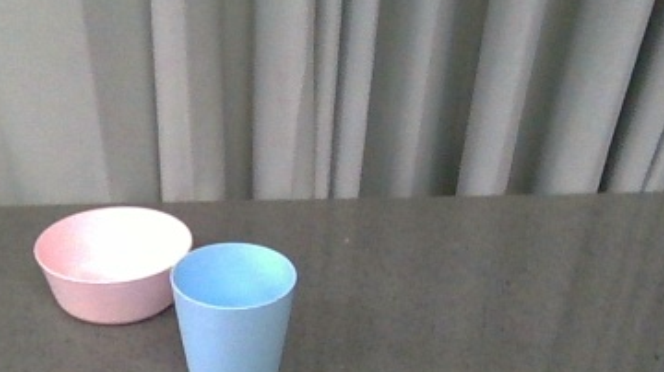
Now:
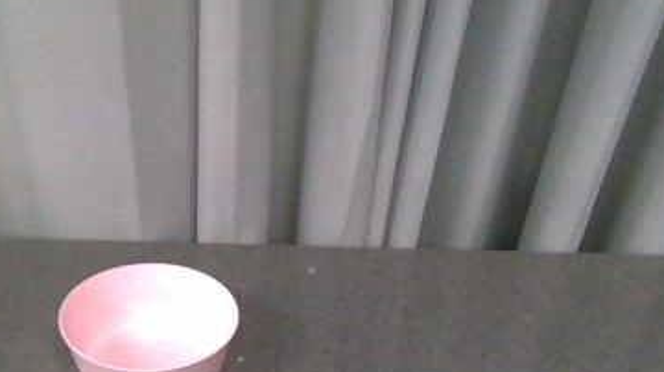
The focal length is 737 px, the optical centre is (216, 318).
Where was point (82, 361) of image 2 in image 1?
[55, 281]
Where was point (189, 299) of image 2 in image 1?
[148, 229]
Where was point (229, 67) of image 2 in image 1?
[178, 36]
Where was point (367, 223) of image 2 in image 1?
[313, 176]
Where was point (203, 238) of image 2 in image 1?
[167, 198]
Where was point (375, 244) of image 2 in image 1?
[321, 194]
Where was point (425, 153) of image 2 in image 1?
[357, 108]
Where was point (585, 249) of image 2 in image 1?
[514, 195]
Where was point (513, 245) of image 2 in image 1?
[450, 193]
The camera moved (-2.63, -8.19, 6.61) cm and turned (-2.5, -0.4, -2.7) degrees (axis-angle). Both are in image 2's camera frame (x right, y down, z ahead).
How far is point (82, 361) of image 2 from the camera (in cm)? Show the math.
In image 1: (55, 281)
Lens distortion: small
With the camera's turn undone = (55, 281) rotated by (2.5, 0.4, 2.7) degrees = (63, 241)
Parallax in y = 241 - 361 = -120 px
Pixels from centre = 241 - 318 = -77 px
Depth = (focal length * move down - pixels from centre * move ahead) / parallax = (737 * (-8.19) - (-77) * 6.61) / (-120) = (-6036.03 - (-508.97)) / (-120) = -5527.06 / (-120) = 46.1 cm
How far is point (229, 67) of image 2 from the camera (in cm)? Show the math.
In image 1: (178, 36)
Lens distortion: small
With the camera's turn undone = (178, 36) rotated by (2.5, 0.4, 2.7) degrees = (197, -3)
Parallax in y = -3 - 67 = -70 px
Pixels from centre = -3 - 318 = -321 px
Depth = (focal length * move down - pixels from centre * move ahead) / parallax = (737 * (-8.19) - (-321) * 6.61) / (-70) = (-6036.03 - (-2121.81)) / (-70) = -3914.22 / (-70) = 55.9 cm
